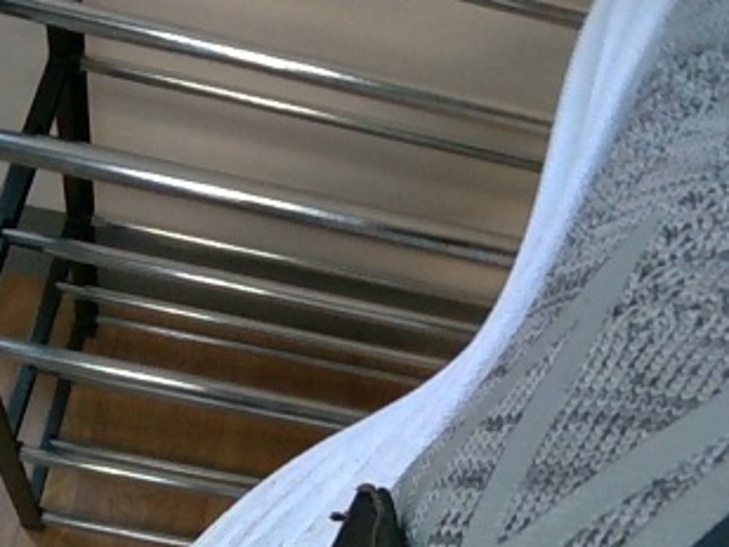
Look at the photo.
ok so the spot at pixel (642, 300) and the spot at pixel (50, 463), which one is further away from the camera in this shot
spot at pixel (50, 463)
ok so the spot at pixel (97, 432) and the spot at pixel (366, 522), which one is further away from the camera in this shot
spot at pixel (97, 432)
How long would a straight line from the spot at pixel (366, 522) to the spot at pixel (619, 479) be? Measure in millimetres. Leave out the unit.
26
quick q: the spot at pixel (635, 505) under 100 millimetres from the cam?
Yep.
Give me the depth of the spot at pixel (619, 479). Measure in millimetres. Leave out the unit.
75
